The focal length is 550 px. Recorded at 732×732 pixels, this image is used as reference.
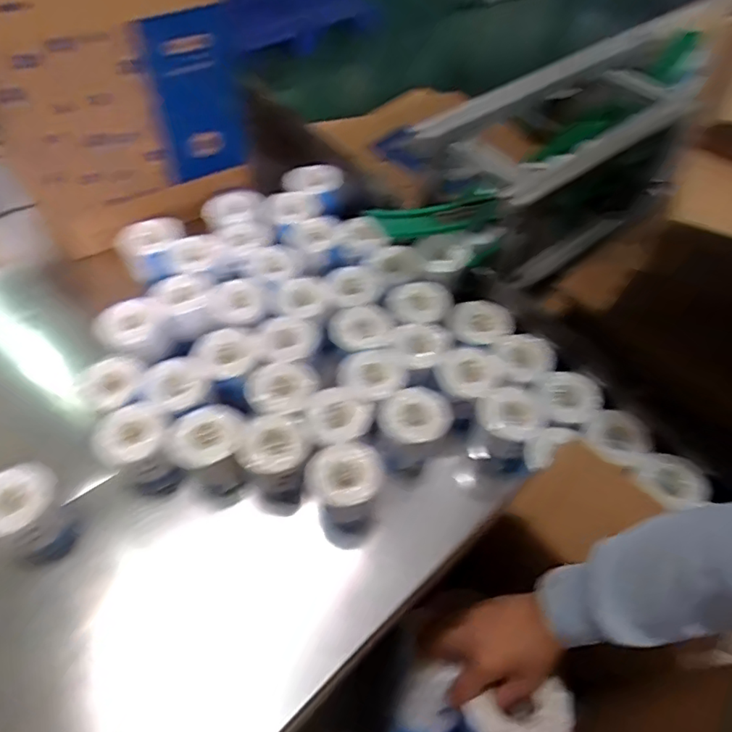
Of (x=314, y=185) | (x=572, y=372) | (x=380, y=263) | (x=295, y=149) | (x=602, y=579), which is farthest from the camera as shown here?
(x=295, y=149)

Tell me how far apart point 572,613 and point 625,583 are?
6.3 centimetres

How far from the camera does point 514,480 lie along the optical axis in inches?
36.14

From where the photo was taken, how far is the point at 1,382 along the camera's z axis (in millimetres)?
1813

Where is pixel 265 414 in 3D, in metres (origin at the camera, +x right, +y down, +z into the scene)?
(-0.153, 0.075, 0.839)

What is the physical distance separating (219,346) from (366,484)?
33.6 cm

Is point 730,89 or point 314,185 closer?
point 730,89

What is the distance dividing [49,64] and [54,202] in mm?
274

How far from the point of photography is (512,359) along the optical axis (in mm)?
946

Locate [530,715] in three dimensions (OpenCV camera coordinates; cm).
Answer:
(14.7, 31.3, 49.3)

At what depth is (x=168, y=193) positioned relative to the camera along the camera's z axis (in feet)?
3.652

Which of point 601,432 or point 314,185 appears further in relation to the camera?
point 314,185

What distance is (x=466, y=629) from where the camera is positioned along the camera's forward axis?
523 millimetres

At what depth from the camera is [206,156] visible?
3.707 ft

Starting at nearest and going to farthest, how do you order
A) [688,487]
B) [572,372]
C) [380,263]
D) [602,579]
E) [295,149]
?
1. [602,579]
2. [688,487]
3. [572,372]
4. [380,263]
5. [295,149]

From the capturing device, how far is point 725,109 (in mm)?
909

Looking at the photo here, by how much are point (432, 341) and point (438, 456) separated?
0.198 m

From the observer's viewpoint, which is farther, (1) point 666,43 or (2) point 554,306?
(1) point 666,43

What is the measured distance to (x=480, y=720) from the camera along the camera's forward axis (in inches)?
19.62

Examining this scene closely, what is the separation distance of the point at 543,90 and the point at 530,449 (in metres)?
0.873

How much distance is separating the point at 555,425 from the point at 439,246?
39.6 centimetres

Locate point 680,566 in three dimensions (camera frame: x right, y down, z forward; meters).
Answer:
(0.229, 0.146, 0.400)

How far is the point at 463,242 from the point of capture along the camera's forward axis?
3.442 feet
